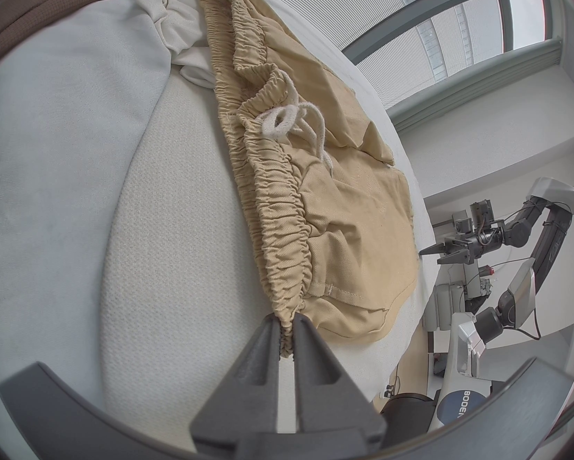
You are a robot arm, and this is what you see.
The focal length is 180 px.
Prompt: Camera distance of the surface at (213, 341)?
Response: 7.6 cm

Prompt: How far off is the surface at (262, 233) from whoever took this picture?
Response: 9.0 cm

Prompt: From the viewpoint of this shot, is the surface at (133, 298) under 9.8 cm away? (yes/no)
Response: yes

Prompt: How far is the surface at (213, 341) from the surface at (262, 233)?
Response: 5.9 cm

Prompt: What depth does the camera see the surface at (210, 212) at?
Response: 9.3 cm

Prompt: Depth to the surface at (185, 363), please.
Response: 6.4 cm

Prompt: Give me the range from the camera to the surface at (142, 194).
Response: 7.0 cm

Prompt: i need the depth for the surface at (151, 231)
Response: 7.0 cm

